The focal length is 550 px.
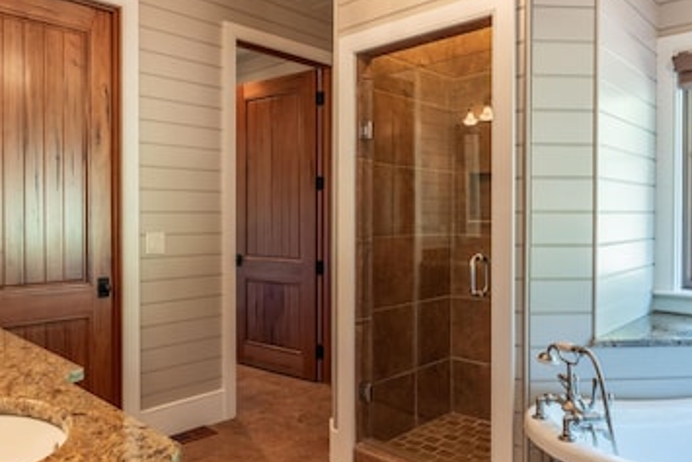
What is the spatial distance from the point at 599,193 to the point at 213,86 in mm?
2167

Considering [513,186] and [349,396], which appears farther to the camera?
[349,396]

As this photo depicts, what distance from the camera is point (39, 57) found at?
100 inches

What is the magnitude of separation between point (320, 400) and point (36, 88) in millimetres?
2574

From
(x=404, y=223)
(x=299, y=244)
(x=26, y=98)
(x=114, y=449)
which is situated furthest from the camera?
(x=299, y=244)

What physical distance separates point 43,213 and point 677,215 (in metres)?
3.07

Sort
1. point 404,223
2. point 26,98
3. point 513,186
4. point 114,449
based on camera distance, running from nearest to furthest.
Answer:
point 114,449 → point 513,186 → point 26,98 → point 404,223

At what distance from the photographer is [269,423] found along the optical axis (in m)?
3.29

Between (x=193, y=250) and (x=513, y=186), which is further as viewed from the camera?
(x=193, y=250)

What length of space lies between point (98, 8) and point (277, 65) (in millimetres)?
1837

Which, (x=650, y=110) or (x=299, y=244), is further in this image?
(x=299, y=244)

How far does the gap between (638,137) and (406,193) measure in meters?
1.12

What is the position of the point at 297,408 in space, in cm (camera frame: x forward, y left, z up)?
(359, 33, -116)

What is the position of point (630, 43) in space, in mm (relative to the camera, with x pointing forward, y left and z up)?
(2466, -1222, 808)

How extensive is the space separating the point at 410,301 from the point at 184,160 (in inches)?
59.2

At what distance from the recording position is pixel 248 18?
11.2ft

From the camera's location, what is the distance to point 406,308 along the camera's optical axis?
305 cm

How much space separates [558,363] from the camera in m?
2.11

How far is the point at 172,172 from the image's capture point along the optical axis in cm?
303

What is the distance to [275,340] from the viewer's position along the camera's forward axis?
4.40 metres

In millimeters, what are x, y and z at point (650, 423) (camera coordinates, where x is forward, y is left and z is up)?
(1983, -1051, -673)

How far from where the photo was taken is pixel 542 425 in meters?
1.77

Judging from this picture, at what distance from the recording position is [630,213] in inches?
98.2
